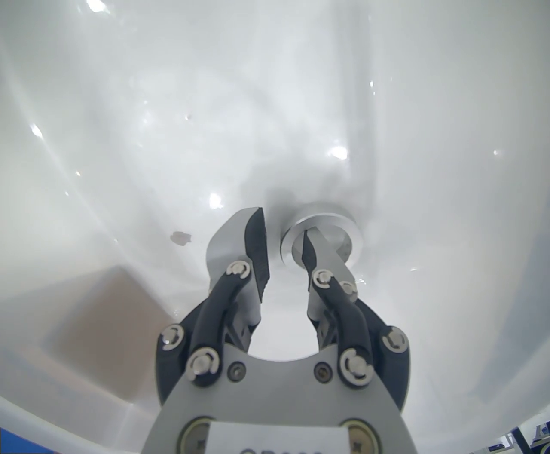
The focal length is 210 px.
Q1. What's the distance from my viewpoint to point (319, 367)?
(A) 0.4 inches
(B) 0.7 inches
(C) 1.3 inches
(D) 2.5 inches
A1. D

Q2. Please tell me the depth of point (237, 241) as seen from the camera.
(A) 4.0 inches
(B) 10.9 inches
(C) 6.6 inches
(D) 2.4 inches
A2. A

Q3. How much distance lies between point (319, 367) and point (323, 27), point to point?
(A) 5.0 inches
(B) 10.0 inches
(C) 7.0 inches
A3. A

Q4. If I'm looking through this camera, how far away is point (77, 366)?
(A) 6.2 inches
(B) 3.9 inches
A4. B

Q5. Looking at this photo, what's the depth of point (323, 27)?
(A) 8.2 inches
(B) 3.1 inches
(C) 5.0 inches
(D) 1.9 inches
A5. B

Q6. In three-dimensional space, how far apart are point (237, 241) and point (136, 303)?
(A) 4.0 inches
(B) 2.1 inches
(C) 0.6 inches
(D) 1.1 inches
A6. A

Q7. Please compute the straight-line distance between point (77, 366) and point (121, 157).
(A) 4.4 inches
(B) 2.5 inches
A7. A

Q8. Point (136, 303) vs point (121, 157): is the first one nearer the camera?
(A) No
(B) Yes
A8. A

